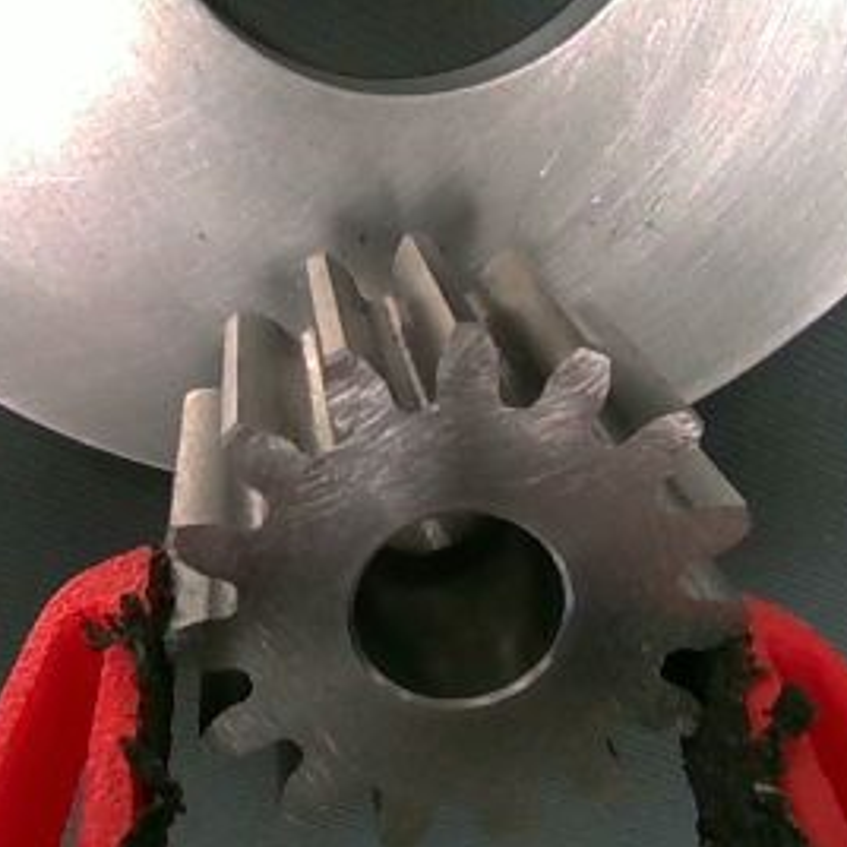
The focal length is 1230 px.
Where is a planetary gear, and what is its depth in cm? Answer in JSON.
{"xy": [463, 598], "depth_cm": 9.2}
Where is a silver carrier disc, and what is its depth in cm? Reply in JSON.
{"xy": [1, 140], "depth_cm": 11.3}
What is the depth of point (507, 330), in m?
0.094
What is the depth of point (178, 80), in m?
0.112
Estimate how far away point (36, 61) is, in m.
0.110
